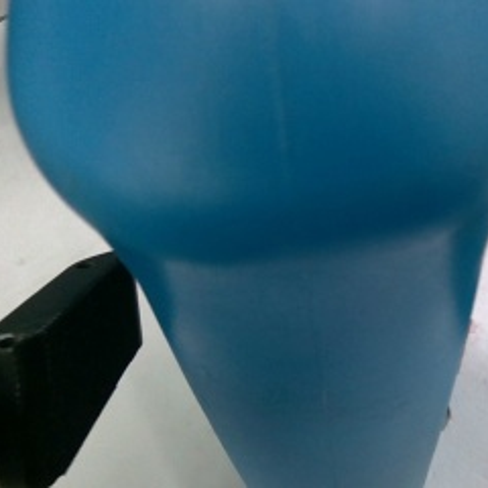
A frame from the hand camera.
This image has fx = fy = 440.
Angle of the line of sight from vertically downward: 44°
